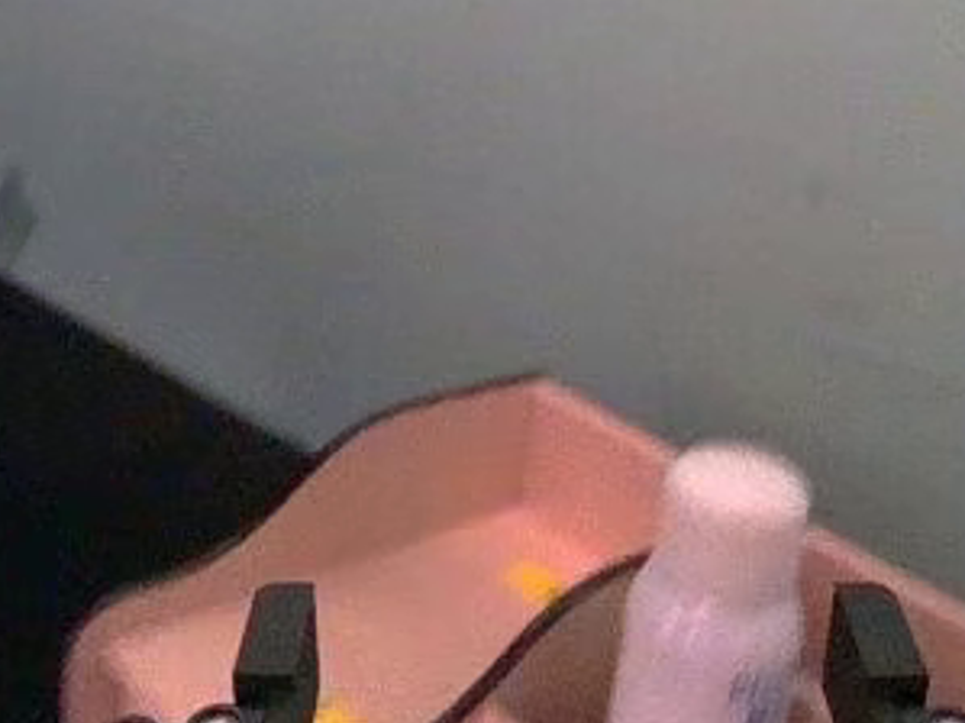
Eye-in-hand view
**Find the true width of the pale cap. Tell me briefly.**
Probably around 3.2 centimeters.

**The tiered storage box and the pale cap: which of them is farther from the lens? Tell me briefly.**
The tiered storage box is more distant.

